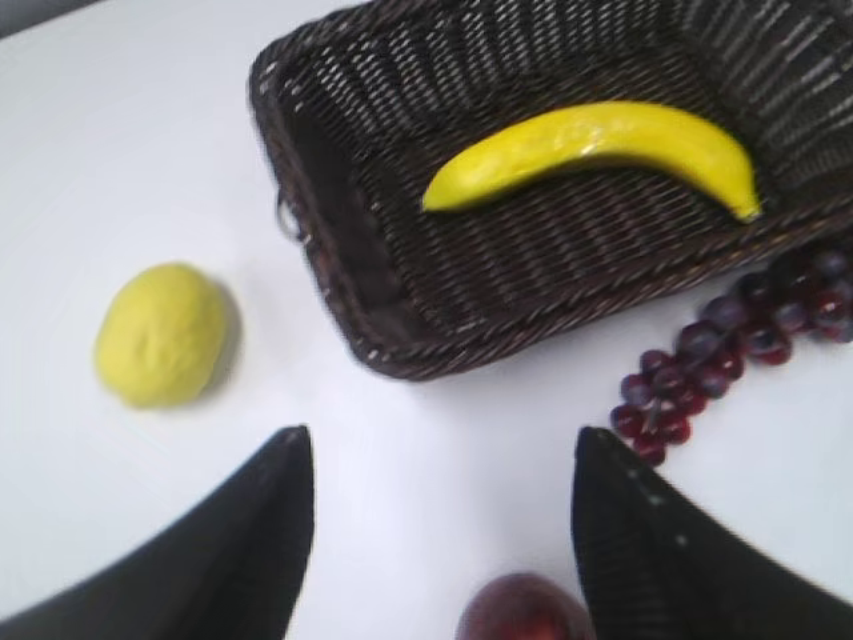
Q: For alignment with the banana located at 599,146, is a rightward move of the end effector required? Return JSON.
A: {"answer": true}
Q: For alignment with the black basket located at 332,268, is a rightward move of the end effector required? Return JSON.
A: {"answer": false}
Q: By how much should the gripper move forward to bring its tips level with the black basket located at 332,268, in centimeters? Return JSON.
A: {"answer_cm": 21.2}
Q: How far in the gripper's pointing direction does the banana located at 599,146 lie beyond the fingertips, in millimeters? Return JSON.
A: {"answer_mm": 282}
